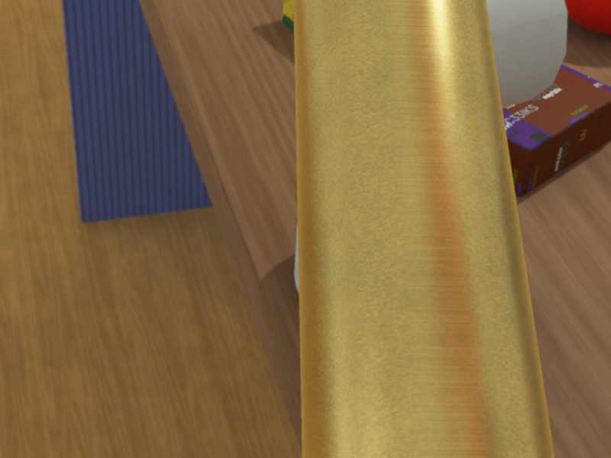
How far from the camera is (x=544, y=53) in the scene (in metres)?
0.439

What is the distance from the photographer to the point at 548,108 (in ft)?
1.991

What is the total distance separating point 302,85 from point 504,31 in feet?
0.473

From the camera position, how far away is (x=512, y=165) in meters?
0.587

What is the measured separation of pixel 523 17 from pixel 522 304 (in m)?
0.196

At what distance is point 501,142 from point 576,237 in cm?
29.4

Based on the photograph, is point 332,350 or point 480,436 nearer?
point 480,436

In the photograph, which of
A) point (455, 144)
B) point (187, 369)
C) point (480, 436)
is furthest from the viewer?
point (187, 369)

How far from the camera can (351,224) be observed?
0.862 feet

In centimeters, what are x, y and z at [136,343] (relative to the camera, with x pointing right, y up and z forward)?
(-21.5, -14.5, 144.6)

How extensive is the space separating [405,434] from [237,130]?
0.415m

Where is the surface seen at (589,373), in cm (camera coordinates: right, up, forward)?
(12.3, -6.3, 49.2)

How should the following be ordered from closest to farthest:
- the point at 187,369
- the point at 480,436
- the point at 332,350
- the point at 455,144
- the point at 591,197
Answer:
the point at 480,436, the point at 332,350, the point at 455,144, the point at 591,197, the point at 187,369

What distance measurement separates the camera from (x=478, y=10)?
1.021 ft

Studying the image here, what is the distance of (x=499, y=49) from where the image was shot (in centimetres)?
42.6

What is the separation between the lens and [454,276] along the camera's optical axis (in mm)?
251

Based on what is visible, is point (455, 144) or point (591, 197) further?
point (591, 197)

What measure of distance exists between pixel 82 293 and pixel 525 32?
1.162 metres

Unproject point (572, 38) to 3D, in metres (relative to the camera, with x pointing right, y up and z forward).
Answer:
(0.173, 0.124, 0.737)

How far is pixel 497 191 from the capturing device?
27.3cm

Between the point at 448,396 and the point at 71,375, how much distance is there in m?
1.213

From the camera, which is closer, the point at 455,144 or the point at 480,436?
the point at 480,436

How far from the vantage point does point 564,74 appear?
2.089ft
